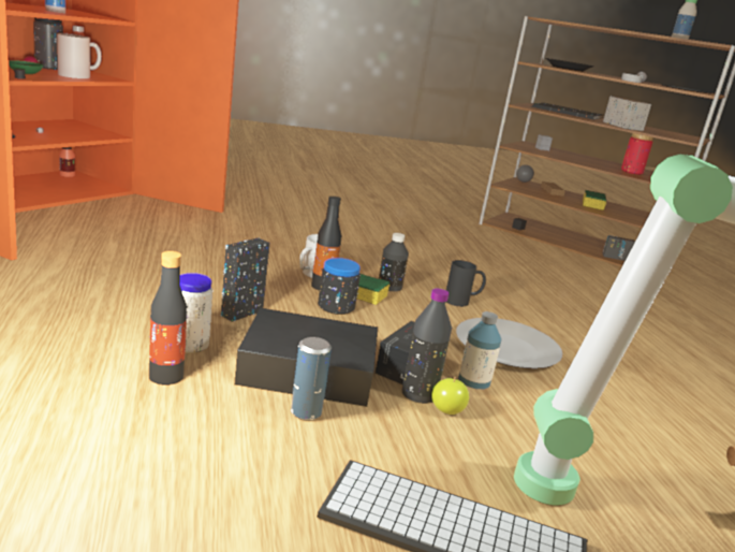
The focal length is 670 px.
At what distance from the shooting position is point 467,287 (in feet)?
5.495

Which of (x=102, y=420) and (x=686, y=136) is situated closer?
(x=102, y=420)

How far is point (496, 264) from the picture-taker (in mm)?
2051

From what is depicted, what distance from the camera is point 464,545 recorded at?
884mm

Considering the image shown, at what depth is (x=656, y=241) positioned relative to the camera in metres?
0.882

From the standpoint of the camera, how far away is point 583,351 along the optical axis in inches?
37.83

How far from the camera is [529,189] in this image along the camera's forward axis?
2.441m

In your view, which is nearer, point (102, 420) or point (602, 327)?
point (602, 327)

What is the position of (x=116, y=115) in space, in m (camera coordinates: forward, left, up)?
(2.111, 0.790, 0.504)

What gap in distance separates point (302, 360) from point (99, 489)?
35.0 cm

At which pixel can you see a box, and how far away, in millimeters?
[245, 278], 1408 millimeters

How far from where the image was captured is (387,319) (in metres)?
1.554

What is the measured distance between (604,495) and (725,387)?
61.5 centimetres

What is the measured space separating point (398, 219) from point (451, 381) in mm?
1223

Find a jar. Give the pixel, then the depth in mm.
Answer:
(339, 286), 1505 mm

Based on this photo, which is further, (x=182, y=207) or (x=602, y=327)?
(x=182, y=207)

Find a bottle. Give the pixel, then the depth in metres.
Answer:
(167, 325), 1.116 metres

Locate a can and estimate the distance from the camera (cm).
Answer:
(310, 378), 108.8 cm

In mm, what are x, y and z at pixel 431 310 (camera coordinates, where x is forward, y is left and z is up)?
(1183, -114, -62)

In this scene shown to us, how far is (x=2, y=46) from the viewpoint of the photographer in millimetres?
1375

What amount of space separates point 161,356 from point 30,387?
8.30 inches
